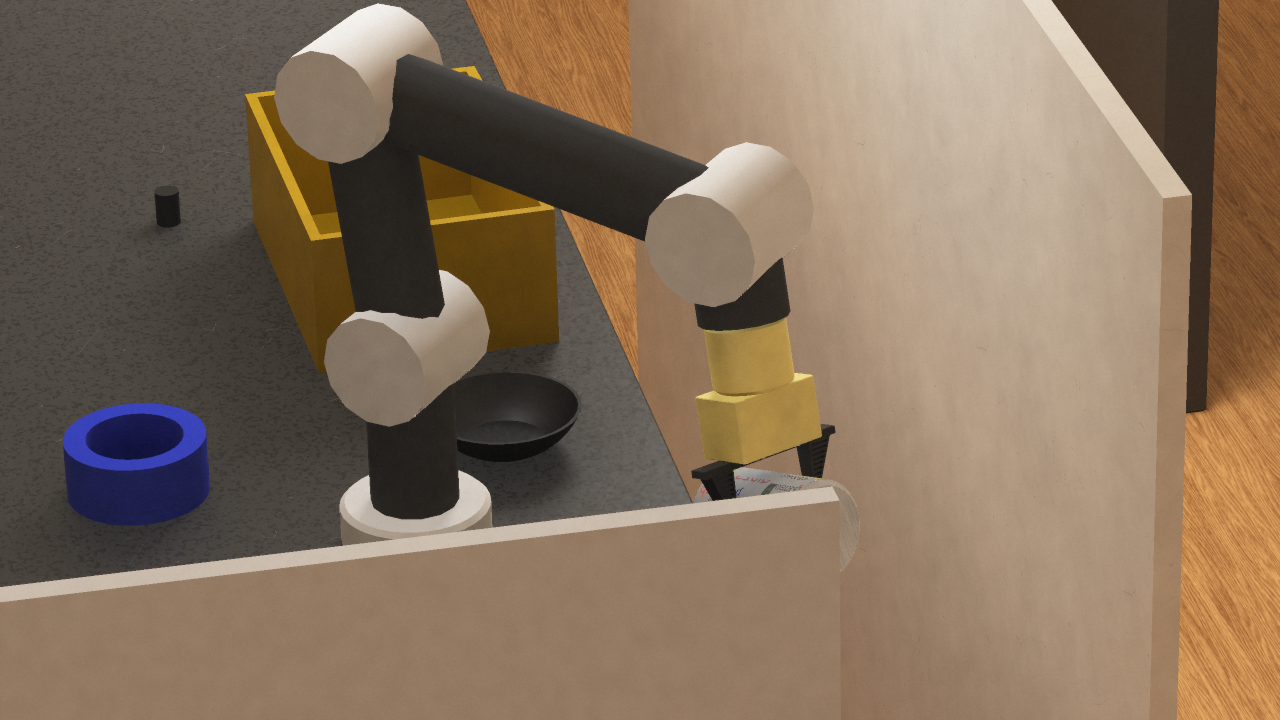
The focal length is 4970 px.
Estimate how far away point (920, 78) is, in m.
3.92
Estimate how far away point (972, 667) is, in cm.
397.6
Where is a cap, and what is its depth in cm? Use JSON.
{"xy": [167, 206], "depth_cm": 427.0}
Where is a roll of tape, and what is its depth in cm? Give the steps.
Pixel: (136, 464)
Edge pixels: (65, 469), (207, 459)
Size in the image = sqrt((207 - 65)^2 + (469 - 459)^2) = 142 px
True size: about 10.8 cm
Distance from the camera = focal length * true size / size in the image = 4970 * 10.8 / 142 = 378.0 cm
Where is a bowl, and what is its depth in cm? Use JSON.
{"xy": [512, 414], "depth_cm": 394.1}
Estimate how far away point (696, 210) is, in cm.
350.8
